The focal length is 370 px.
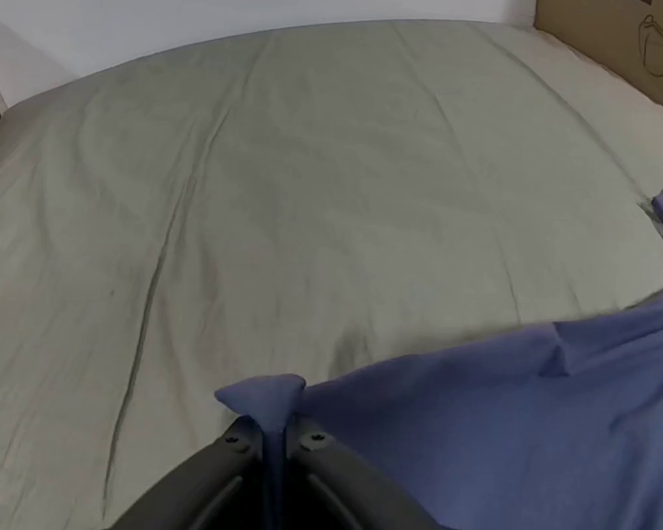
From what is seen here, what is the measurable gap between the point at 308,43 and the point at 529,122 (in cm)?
44.6

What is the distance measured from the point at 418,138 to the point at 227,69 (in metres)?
0.382

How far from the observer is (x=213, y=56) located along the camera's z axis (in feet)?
2.098

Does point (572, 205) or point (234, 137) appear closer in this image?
point (572, 205)

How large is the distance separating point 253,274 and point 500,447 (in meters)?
0.192

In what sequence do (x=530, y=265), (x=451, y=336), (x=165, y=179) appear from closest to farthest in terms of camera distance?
(x=451, y=336), (x=530, y=265), (x=165, y=179)

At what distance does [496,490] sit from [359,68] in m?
0.562

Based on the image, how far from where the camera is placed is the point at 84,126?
470 millimetres

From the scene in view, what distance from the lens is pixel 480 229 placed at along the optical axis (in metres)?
0.289

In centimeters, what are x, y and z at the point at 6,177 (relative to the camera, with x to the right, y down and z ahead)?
(-46.8, -13.2, 39.4)

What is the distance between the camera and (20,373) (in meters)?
0.201

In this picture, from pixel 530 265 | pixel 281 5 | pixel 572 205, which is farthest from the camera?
pixel 281 5

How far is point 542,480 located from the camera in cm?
16.1

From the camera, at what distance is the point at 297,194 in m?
0.321

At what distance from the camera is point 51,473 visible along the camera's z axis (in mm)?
158

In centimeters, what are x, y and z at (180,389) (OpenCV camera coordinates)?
(-8.8, 7.5, 20.3)

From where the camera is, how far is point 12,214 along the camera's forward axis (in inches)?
13.01

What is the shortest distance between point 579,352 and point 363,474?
0.642 feet

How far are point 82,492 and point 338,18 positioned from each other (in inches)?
38.69

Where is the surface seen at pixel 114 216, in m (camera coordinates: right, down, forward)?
(-0.204, -0.047, 0.313)

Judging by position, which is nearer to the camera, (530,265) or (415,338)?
(415,338)

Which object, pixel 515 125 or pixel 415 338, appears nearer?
pixel 415 338

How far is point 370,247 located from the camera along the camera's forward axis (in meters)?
0.278
